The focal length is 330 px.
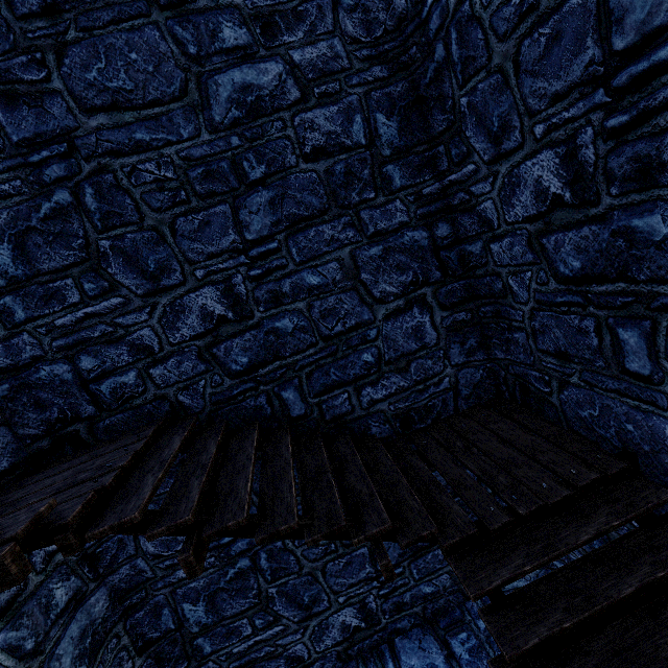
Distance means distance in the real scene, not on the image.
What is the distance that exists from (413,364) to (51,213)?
15.3ft

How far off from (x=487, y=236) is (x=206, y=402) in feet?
13.1

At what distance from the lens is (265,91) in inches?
152

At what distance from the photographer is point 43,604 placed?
3.50 metres

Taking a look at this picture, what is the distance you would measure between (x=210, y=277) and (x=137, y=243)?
2.86 ft

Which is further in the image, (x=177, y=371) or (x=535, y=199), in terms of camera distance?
(x=177, y=371)

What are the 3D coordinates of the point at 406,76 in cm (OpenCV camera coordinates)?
(87, -308, 400)

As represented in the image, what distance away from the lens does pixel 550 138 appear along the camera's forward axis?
2.74 meters

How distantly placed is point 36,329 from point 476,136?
5.30 meters

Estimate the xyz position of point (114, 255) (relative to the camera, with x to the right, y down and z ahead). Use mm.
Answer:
(-2517, -903, 3826)

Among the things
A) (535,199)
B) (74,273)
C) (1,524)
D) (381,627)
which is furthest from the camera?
(381,627)

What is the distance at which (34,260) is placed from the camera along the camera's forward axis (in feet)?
12.1

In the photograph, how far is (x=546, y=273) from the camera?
332 centimetres

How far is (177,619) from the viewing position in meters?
4.59

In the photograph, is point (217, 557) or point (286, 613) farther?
point (286, 613)

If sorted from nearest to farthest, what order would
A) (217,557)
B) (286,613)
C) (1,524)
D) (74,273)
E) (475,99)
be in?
(1,524)
(475,99)
(74,273)
(217,557)
(286,613)

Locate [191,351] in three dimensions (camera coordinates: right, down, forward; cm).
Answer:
(-176, 21, 412)

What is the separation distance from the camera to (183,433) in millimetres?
3594

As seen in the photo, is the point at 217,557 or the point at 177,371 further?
the point at 217,557

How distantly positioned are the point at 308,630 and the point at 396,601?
4.53ft

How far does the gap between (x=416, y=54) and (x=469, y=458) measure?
4635mm

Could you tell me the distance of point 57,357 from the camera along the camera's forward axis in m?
3.88

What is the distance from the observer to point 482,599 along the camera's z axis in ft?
17.5
